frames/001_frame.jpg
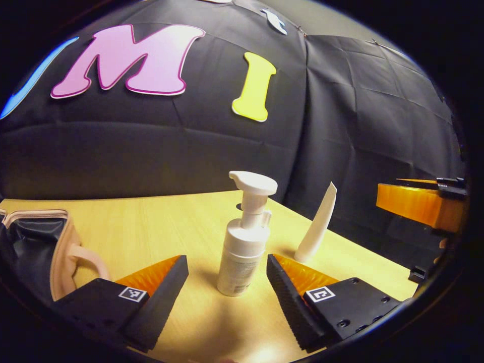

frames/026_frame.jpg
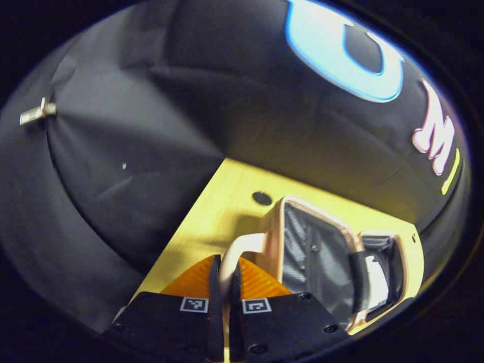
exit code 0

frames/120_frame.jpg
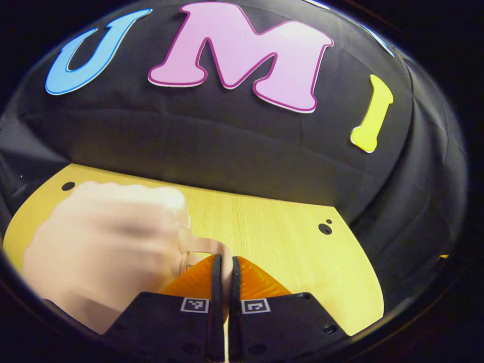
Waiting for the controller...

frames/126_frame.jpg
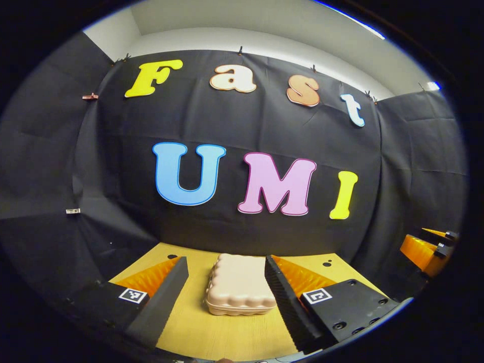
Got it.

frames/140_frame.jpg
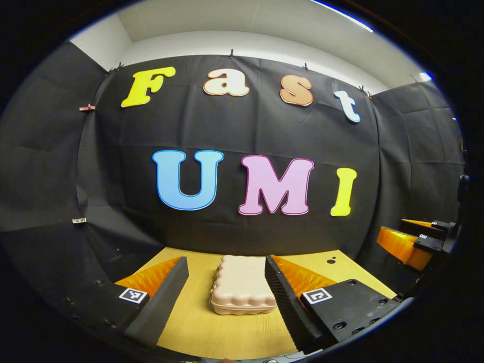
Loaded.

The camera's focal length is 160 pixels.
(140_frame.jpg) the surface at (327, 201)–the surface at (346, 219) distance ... 0.229 m
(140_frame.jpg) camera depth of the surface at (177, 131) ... 0.697 m
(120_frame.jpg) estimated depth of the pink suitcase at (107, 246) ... 0.114 m
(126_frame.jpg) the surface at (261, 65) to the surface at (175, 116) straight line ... 0.647 m
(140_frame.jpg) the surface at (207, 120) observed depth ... 0.725 m
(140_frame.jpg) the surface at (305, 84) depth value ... 0.791 m
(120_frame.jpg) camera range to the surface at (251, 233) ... 0.407 m
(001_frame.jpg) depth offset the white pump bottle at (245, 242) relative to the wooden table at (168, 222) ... -0.199 m
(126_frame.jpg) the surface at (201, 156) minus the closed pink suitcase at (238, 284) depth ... 0.280 m
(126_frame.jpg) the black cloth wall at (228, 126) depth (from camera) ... 0.715 m
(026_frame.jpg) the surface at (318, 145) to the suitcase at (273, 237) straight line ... 0.278 m
